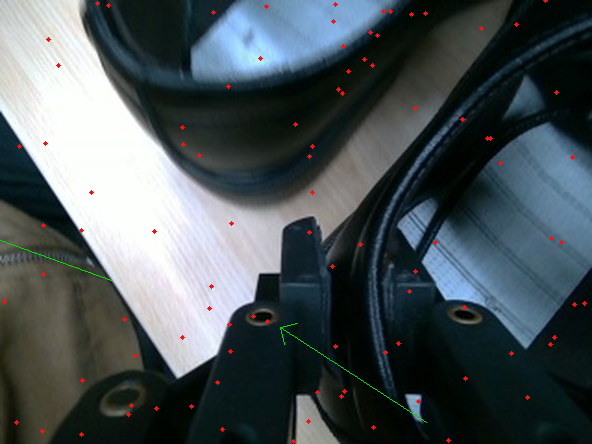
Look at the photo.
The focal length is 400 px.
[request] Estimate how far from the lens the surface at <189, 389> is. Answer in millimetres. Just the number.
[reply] 65
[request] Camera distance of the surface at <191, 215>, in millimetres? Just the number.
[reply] 192
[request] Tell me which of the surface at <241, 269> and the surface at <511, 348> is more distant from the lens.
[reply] surface at <241, 269>
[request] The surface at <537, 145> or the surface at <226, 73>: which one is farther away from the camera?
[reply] surface at <226, 73>
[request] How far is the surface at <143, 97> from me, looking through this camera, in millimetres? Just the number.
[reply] 104
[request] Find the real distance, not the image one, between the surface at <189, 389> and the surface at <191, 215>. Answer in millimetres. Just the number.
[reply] 134
